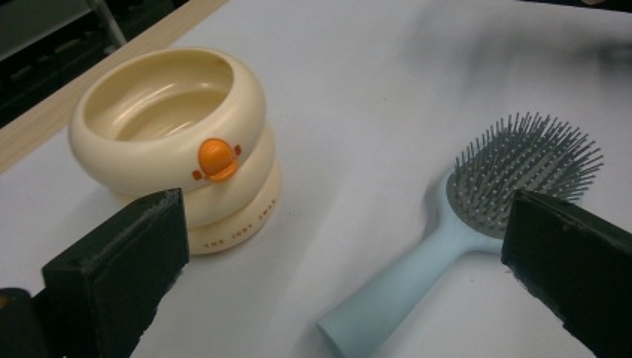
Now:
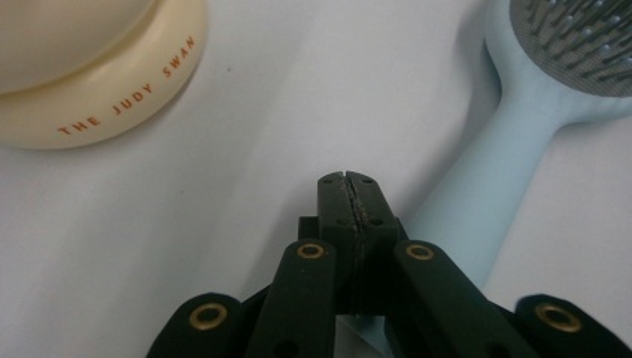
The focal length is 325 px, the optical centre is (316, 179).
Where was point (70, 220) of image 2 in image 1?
[193, 296]
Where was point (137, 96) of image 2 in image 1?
[245, 229]
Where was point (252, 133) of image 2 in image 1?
[300, 253]
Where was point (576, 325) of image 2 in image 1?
on the gripper
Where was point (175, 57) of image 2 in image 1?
[265, 209]
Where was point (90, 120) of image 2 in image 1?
[219, 241]
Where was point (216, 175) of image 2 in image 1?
[278, 276]
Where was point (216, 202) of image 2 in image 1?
[276, 292]
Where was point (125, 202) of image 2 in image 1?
[224, 288]
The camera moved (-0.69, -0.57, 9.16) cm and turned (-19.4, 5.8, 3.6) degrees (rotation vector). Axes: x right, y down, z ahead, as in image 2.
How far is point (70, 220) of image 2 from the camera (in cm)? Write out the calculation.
Same point in image 1: (193, 296)
Lens distortion: small
With the camera's turn undone = (193, 296) rotated by (19.4, -5.8, -3.6) degrees = (167, 192)
Shift in x = 167 - 70 = 97 px
Pixels from centre = 167 - 316 = -149 px
Depth = (focal length * move right - pixels from centre * move ahead) / shift = (325 * (-0.69) - (-149) * 9.16) / 97 = (-224.25 - (-1364.84)) / 97 = 1140.59 / 97 = 11.8 cm
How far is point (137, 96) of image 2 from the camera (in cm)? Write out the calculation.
Same point in image 1: (245, 229)
Lens distortion: small
With the camera's turn undone = (245, 229) rotated by (19.4, -5.8, -3.6) degrees = (209, 123)
Shift in x = 209 - 137 = 72 px
Pixels from centre = 209 - 316 = -107 px
Depth = (focal length * move right - pixels from centre * move ahead) / shift = (325 * (-0.69) - (-107) * 9.16) / 72 = (-224.25 - (-980.12)) / 72 = 755.87 / 72 = 10.5 cm
